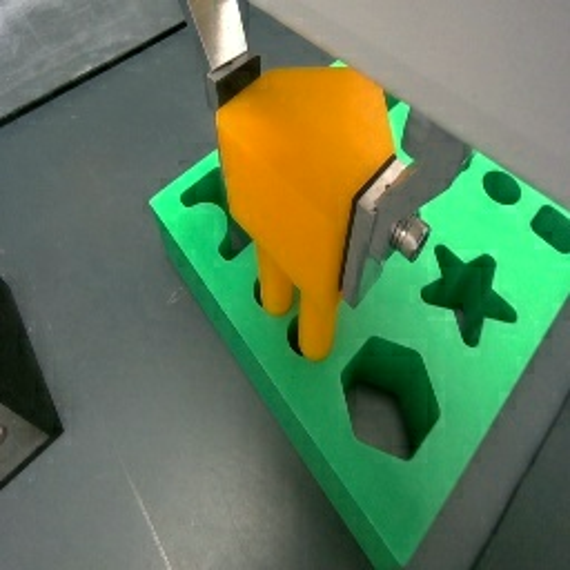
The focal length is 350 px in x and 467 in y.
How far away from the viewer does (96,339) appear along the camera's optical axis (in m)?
0.26

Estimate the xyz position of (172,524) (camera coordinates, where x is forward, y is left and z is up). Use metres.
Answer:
(0.208, 0.064, -0.108)

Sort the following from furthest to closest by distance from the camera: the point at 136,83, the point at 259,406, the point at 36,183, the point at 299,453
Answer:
the point at 136,83, the point at 36,183, the point at 259,406, the point at 299,453

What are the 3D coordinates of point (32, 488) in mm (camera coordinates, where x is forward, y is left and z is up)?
(218, 156, -97)

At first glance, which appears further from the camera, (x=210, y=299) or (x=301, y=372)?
(x=210, y=299)

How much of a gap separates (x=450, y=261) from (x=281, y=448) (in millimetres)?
145

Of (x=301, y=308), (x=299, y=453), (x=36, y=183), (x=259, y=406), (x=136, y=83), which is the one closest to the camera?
(x=301, y=308)

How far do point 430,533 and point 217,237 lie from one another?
0.19 m

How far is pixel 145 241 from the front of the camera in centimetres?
30.1

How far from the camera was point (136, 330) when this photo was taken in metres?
0.27

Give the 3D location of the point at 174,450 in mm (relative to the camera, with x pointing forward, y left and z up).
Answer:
(226, 68, -82)

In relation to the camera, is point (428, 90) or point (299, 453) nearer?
point (428, 90)

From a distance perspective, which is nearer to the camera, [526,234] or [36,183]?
[526,234]

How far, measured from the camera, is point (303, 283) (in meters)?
0.16

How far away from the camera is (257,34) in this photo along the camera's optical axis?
1.442ft

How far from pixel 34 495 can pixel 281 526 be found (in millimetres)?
156

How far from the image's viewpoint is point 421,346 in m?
0.20

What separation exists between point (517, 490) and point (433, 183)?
0.18m

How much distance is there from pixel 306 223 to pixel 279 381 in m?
0.08

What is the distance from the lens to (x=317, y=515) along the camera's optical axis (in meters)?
0.21

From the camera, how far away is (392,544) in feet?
0.52

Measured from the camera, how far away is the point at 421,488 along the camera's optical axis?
0.17 meters

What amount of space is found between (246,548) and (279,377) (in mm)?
80
